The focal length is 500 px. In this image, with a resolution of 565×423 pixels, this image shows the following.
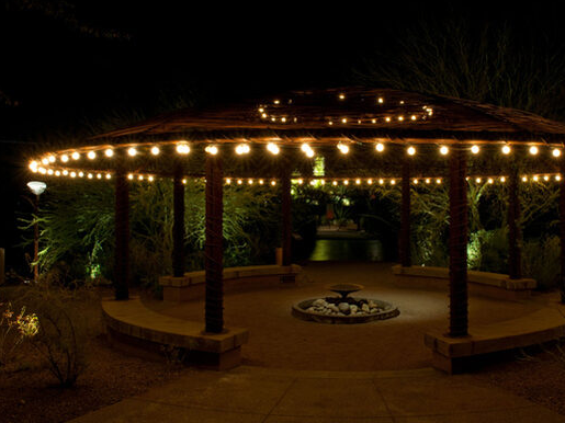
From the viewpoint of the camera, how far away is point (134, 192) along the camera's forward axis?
54.9ft

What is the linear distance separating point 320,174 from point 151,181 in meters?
5.67

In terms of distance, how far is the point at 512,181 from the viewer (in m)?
11.1

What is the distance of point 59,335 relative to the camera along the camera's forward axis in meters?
5.98

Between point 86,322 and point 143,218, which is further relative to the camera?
point 143,218

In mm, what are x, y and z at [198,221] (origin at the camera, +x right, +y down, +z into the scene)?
(-2852, 339, 17191)

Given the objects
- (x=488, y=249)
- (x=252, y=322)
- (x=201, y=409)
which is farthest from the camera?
(x=488, y=249)

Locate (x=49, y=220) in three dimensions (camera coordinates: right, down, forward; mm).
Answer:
(-7720, 286, 17194)

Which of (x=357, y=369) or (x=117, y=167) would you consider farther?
(x=117, y=167)

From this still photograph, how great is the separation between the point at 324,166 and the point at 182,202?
4.41 meters

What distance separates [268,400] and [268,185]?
43.7ft

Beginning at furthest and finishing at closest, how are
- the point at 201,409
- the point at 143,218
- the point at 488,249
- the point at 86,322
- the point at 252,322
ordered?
1. the point at 143,218
2. the point at 488,249
3. the point at 252,322
4. the point at 86,322
5. the point at 201,409

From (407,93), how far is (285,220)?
5627 millimetres

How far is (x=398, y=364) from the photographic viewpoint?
7018mm

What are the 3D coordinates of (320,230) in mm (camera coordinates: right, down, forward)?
(4450, 2166, 56657)

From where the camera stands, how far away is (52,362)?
18.9 feet

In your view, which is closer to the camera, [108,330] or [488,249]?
[108,330]

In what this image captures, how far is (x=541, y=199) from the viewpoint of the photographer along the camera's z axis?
53.3 feet

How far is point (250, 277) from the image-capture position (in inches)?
530

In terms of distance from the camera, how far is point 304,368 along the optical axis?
272 inches

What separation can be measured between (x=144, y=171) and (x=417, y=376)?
823 centimetres

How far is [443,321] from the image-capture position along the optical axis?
9370mm

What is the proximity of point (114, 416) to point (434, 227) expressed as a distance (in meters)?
14.9
